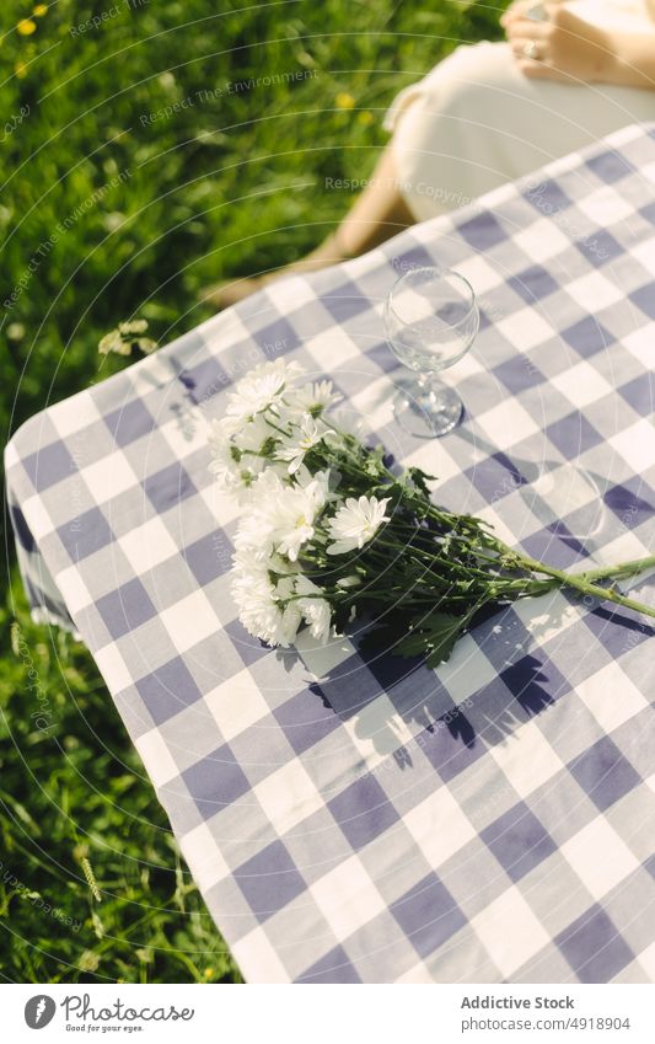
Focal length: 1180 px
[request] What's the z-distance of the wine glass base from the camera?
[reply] Its depth is about 103.6 cm.
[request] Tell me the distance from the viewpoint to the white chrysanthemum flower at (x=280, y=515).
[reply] About 84.9 cm.
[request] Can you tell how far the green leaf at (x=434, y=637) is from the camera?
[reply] Depth: 91.4 cm.
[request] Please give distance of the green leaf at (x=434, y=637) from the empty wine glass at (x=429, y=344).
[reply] I get 24.8 cm.
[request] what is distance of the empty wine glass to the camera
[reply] Roughly 98.8 cm from the viewpoint.
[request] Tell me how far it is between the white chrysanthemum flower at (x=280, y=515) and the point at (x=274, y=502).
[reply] It's about 1.1 cm.
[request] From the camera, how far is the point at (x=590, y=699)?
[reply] The point at (x=590, y=699) sits about 92.1 cm away.
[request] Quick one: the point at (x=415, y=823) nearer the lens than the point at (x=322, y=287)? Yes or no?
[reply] yes
